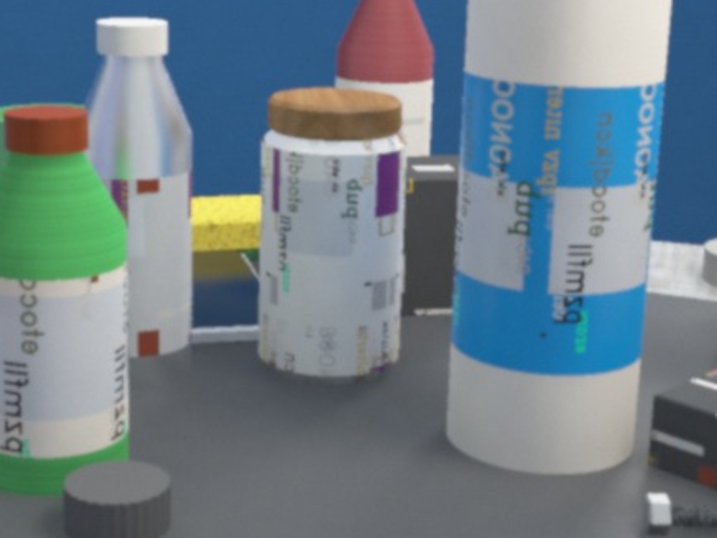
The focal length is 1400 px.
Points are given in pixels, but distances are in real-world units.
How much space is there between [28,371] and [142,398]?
11.5 centimetres

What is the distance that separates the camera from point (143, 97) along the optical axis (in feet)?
1.94

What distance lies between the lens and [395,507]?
1.672 feet

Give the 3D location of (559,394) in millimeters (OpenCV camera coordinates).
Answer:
(76, 47, 535)

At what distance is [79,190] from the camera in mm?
493

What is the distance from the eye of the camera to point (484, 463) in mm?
551

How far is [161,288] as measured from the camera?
0.61 metres

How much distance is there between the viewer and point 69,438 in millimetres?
504

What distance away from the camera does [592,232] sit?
1.703ft

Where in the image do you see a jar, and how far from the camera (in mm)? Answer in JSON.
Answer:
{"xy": [331, 234], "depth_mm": 606}

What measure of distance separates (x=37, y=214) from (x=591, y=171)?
0.20 meters

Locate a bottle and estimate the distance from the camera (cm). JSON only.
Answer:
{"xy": [147, 191], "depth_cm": 59.4}

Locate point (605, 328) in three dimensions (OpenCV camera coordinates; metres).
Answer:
(0.094, 0.022, 0.532)

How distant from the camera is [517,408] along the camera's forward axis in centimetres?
54.0
